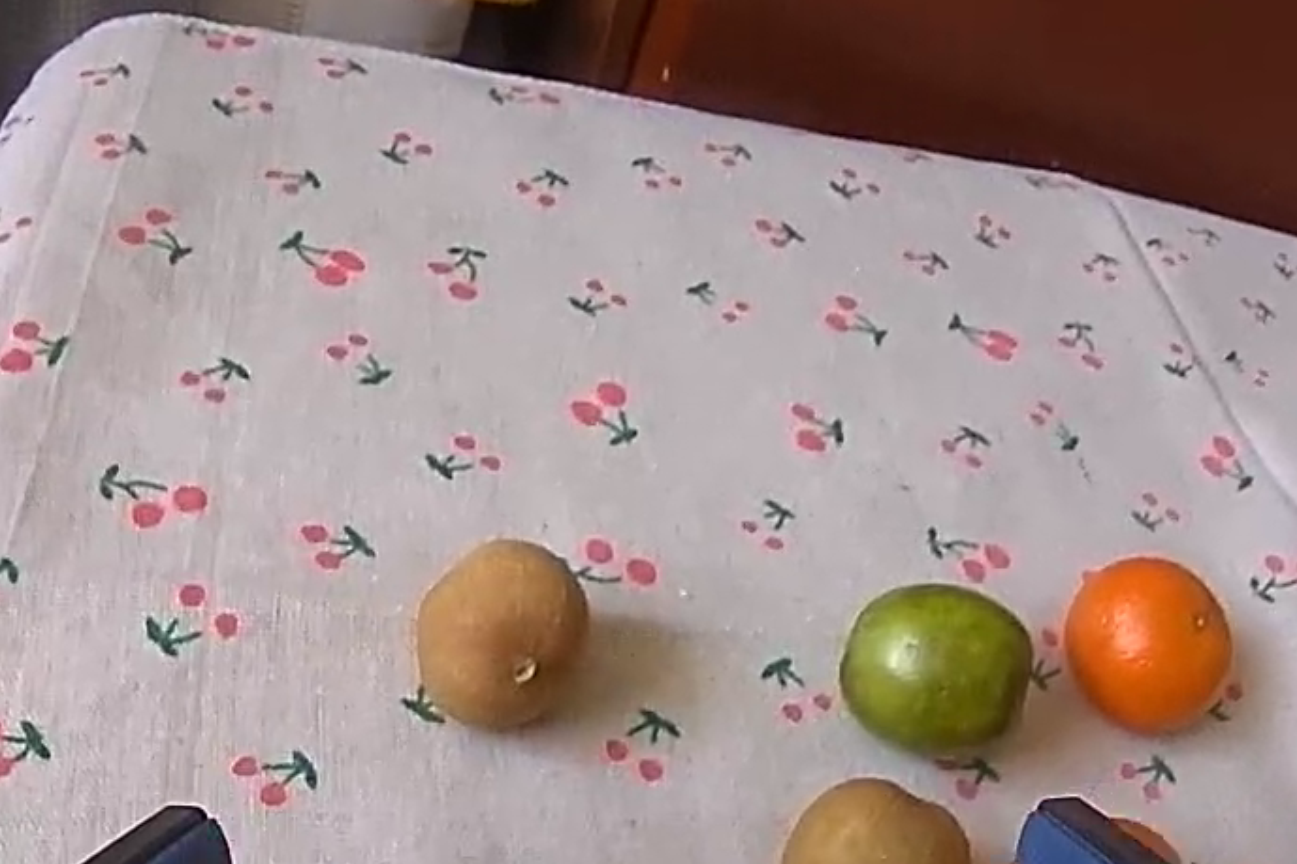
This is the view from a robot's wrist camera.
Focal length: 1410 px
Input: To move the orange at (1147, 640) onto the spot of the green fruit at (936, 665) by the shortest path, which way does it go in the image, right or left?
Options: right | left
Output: left
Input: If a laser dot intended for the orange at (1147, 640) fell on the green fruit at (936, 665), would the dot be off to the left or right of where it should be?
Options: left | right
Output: left
